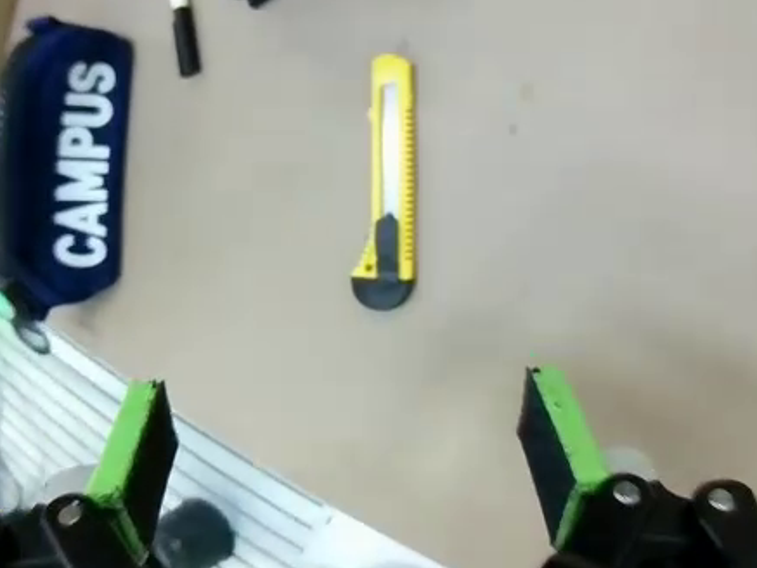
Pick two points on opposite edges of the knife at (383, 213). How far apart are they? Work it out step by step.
Physical span: about 14.7 cm
Edges: (383, 54), (383, 310)
Apparent span = 310 - 54 = 256 px
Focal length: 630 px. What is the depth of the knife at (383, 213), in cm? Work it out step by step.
Distance = focal length * physical span / apparent span = 630 * 14.7 / 256 = 36.2 cm
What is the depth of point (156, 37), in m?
0.44
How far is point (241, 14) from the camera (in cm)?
40.6
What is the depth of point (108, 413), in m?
0.69
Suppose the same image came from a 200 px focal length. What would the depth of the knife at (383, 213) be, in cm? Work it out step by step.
Distance = focal length * physical span / apparent span = 200 * 14.7 / 256 = 11.5 cm
